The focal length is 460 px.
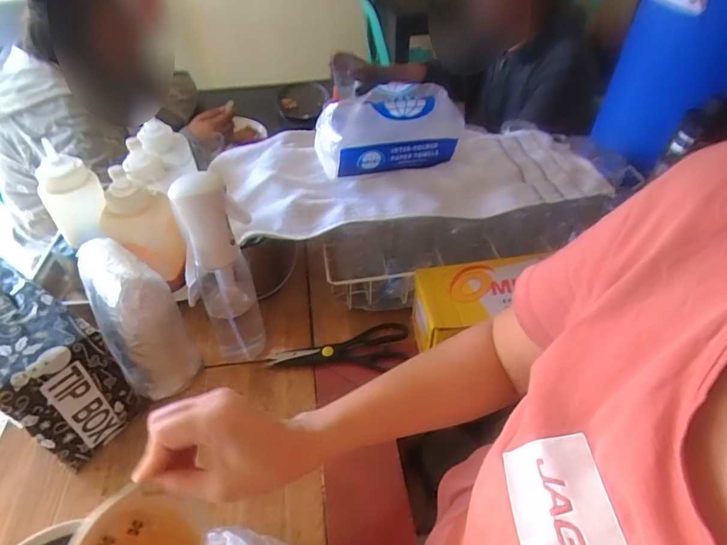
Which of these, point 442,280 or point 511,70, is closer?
point 442,280

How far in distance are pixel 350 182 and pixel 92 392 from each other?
0.42m

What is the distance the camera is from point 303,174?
27.52 inches

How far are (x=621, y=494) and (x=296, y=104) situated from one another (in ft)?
4.46

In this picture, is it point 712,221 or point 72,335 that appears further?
point 72,335

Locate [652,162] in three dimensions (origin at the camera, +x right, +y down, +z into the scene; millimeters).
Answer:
(461, -176, 731)

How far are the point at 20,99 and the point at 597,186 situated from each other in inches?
44.25

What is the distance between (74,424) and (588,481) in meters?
0.52

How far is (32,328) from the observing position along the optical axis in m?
0.48

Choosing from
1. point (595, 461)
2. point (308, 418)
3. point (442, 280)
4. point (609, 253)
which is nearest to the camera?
point (595, 461)

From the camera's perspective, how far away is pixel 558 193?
63.1cm

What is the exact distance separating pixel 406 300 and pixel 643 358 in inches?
18.81

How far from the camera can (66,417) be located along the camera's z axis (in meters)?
0.49

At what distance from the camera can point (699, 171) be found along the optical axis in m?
0.22

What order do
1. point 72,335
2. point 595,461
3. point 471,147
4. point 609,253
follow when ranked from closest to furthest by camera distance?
1. point 595,461
2. point 609,253
3. point 72,335
4. point 471,147

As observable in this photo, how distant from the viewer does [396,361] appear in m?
0.64

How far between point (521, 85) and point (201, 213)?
1.05 meters

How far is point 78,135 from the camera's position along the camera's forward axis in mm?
940

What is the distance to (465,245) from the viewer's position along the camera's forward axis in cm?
69.0

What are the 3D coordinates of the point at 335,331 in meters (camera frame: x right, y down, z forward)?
(-0.043, 0.090, 0.698)

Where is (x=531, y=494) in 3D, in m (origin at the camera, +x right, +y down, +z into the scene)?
(0.085, 0.113, 0.233)

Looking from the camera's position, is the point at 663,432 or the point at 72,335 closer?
the point at 663,432

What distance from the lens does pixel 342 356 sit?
65.5 cm
